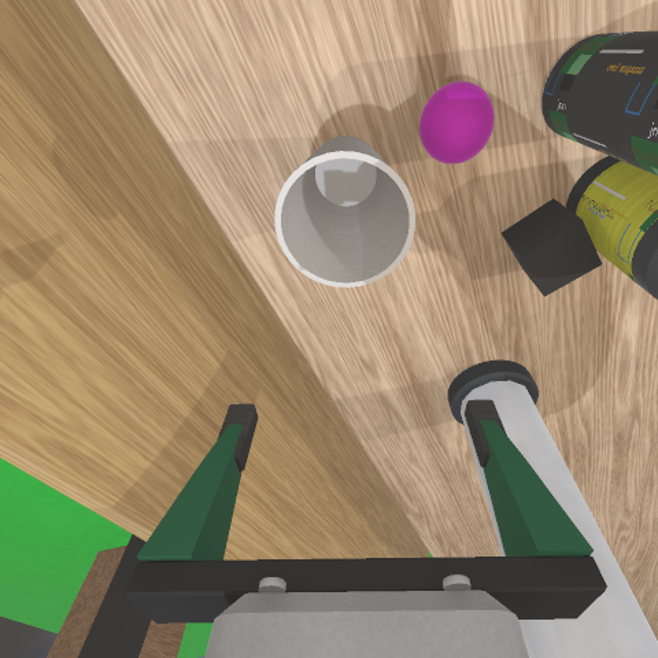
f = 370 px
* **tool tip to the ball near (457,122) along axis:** 15.2 cm
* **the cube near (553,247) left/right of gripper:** right
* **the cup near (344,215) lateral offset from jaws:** 0.9 cm to the left
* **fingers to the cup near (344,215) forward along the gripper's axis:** 17.6 cm
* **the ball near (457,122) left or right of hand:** right
